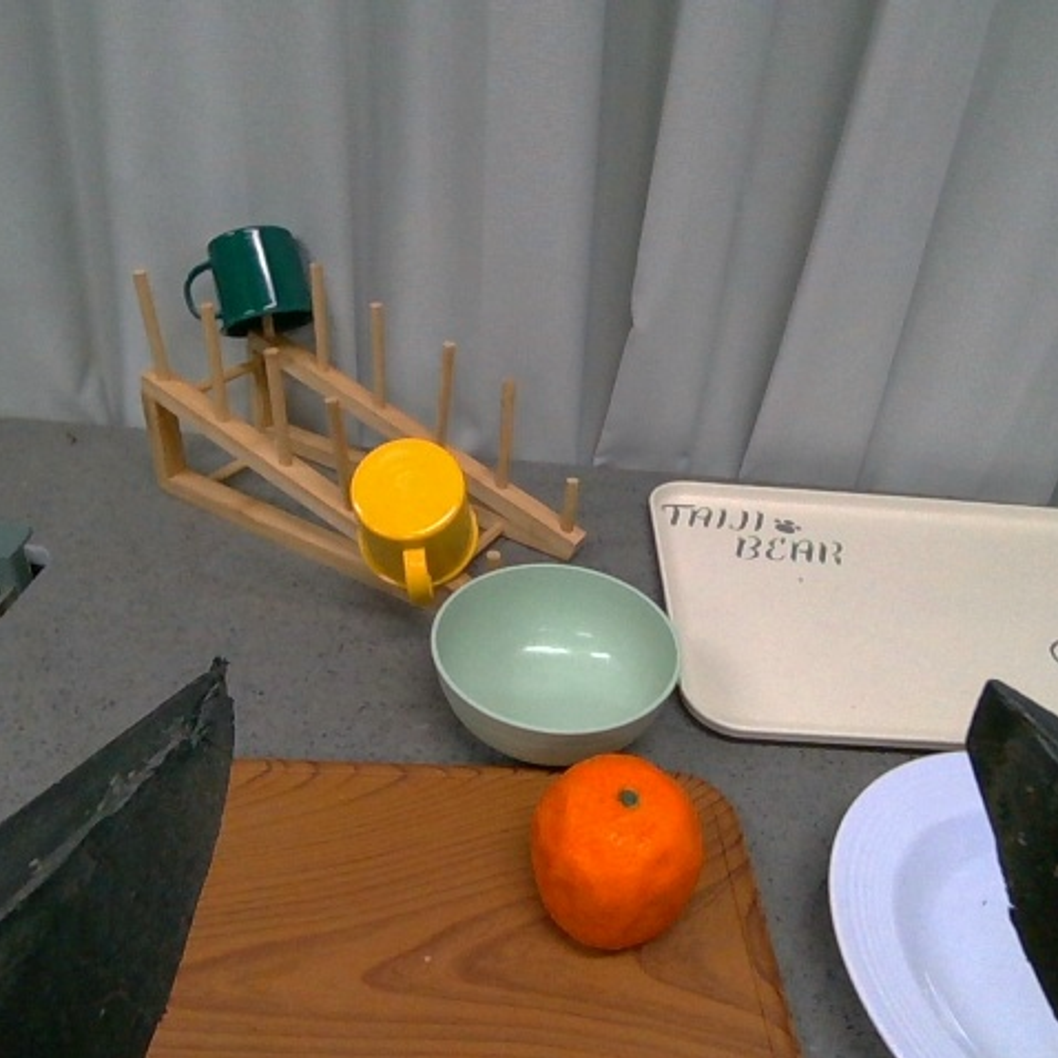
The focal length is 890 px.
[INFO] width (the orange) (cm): 7.3
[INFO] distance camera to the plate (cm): 39.8
